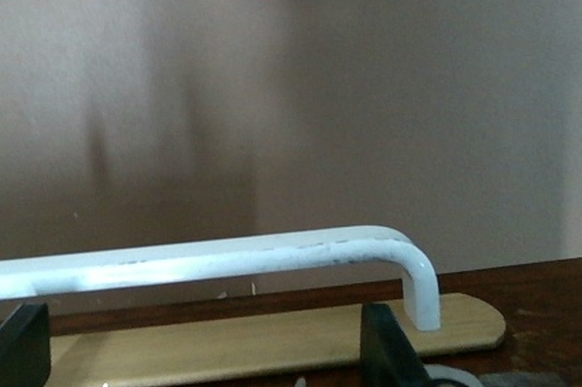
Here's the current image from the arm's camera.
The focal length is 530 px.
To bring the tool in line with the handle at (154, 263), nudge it left.
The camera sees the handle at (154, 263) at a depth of 15.0 cm.
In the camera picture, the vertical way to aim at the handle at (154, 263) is up.
